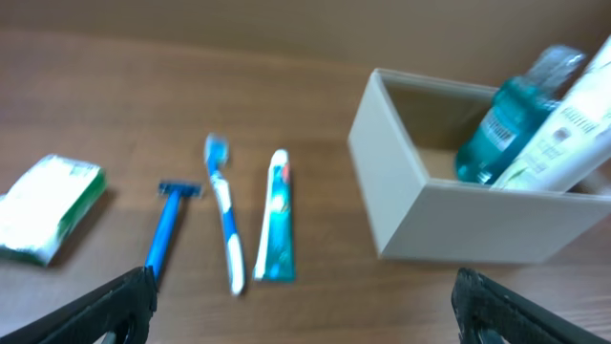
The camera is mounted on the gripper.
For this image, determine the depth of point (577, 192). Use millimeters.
290 millimeters.
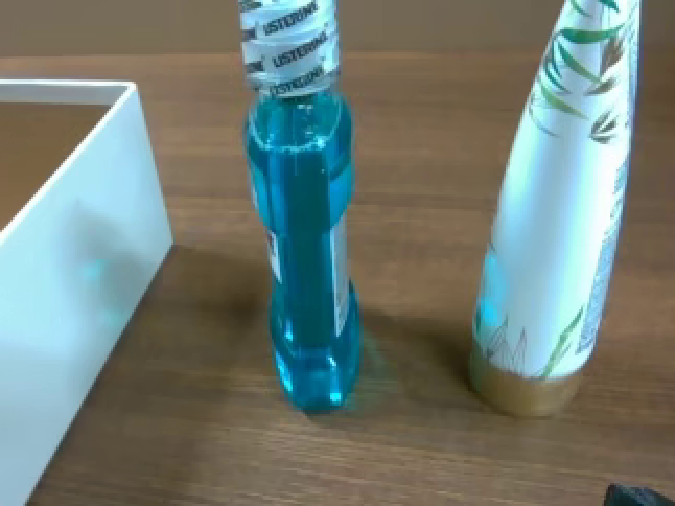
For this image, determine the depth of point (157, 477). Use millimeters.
278 millimeters.
